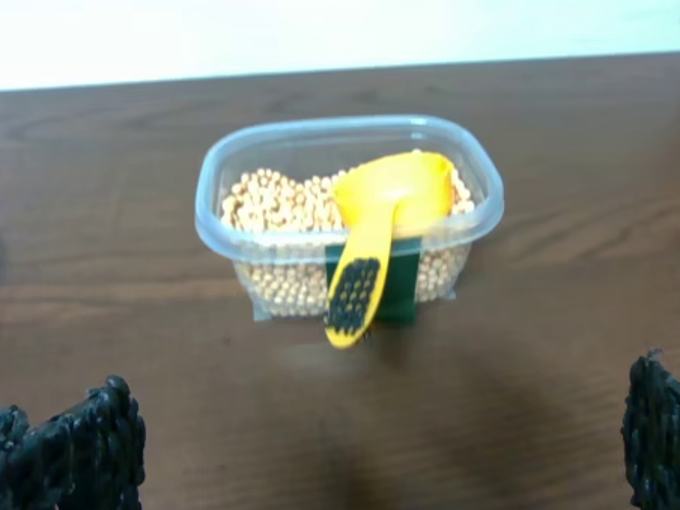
Ranking point (590, 378) and point (166, 187) by depth, the farther comes out as point (166, 187).
Ranking point (288, 390) and point (185, 45) by depth, the farther comes out as point (185, 45).
Ranking point (65, 421) and point (297, 107) by depth, the farther comes out as point (297, 107).
Measured from the camera, point (354, 89) is 52 cm away.
A straight line from point (590, 378) to point (297, 107) would be 37 cm long.
